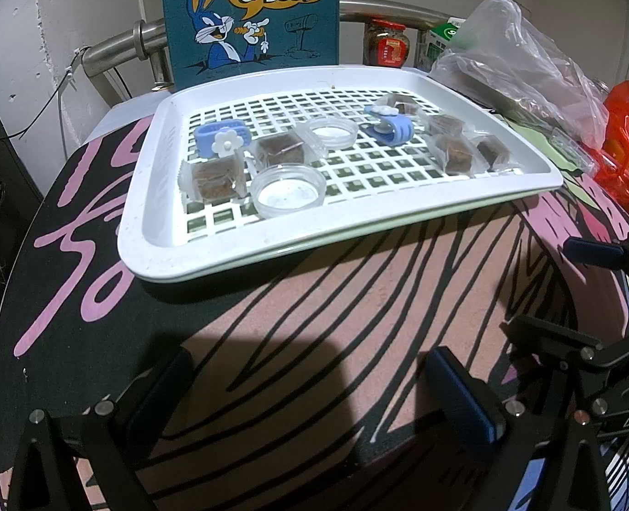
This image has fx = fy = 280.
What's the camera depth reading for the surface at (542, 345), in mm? 93
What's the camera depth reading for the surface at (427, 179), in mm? 177
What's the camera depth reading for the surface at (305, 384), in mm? 107
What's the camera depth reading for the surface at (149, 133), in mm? 181
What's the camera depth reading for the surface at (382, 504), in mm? 73
